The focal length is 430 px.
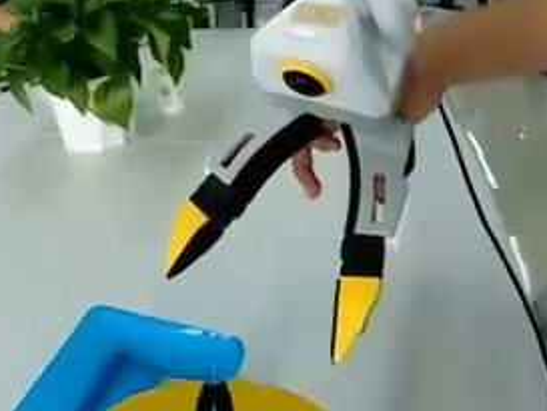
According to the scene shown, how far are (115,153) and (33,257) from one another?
0.880 feet

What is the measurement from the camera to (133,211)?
50.4 cm

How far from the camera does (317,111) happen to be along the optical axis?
230 mm

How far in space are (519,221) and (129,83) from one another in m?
1.989

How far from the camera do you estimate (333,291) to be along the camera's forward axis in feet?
1.279

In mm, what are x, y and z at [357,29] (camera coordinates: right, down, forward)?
(40, -79, 179)

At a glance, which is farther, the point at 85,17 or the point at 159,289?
the point at 85,17

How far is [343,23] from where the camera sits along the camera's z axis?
177 mm

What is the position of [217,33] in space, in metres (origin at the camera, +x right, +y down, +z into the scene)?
(-0.216, -0.707, 1.629)

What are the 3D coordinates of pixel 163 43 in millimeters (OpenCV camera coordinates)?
(-149, -227, 547)

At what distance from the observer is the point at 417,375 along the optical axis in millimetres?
304

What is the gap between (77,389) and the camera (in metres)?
0.266

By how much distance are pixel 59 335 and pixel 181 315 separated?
11.3 centimetres

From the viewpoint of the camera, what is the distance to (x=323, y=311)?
368 millimetres

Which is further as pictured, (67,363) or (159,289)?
(159,289)

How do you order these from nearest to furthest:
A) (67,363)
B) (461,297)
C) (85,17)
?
(67,363), (461,297), (85,17)

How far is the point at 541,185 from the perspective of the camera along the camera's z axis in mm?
2173

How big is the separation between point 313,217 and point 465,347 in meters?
0.233

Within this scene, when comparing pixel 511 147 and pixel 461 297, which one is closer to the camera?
pixel 461 297

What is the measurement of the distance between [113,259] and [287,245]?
186 millimetres

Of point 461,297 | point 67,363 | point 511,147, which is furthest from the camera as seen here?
point 511,147

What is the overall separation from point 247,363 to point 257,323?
44mm

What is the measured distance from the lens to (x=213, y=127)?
0.734m
